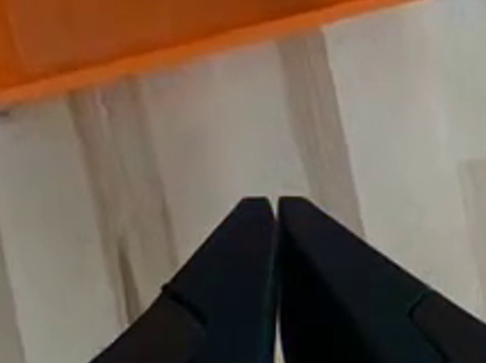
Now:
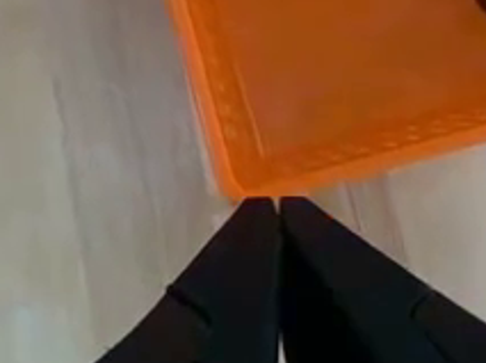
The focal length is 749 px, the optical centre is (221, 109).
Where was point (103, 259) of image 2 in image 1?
out of view
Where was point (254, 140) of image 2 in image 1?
[19, 56]
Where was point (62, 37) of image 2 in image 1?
out of view
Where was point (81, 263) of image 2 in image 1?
out of view
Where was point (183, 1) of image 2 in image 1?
out of view
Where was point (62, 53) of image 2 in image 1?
out of view
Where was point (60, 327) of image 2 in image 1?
out of view
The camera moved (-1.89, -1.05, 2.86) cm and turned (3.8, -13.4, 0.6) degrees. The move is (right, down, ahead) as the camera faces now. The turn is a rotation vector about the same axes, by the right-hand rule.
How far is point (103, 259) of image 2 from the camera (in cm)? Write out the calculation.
Same point in image 1: out of view, so can't triangulate
Estimated depth ~ 24.0 cm
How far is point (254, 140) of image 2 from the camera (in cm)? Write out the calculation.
Same point in image 1: (19, 56)
Lens distortion: small
With the camera's turn undone = (19, 56) rotated by (-3.8, 13.4, -0.6) degrees = (199, 108)
Disparity in x = 199 - 254 = -55 px
Pixels from centre = 199 - 221 = -22 px
Depth = (focal length * move right - pixels from centre * move ahead) / disparity = (749 * (-1.89) - (-22) * 2.86) / (-55) = (-1415.61 - (-62.92)) / (-55) = -1352.69 / (-55) = 24.6 cm
